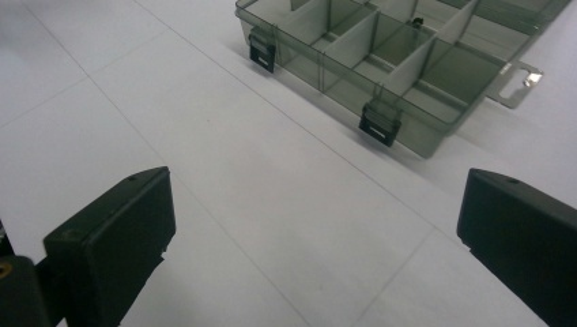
farther one between the spot at 44,222 and the spot at 121,61 = spot at 121,61
depth to the spot at 76,168 (inches) = 8.8
the spot at 392,172 vs the spot at 101,145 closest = spot at 392,172
the spot at 441,149 distance to camera (inches) = 8.1
distance the spot at 365,277 to the spot at 392,172 (inches) = 2.9
the spot at 441,149 / the spot at 121,61 distance (inches) = 11.5
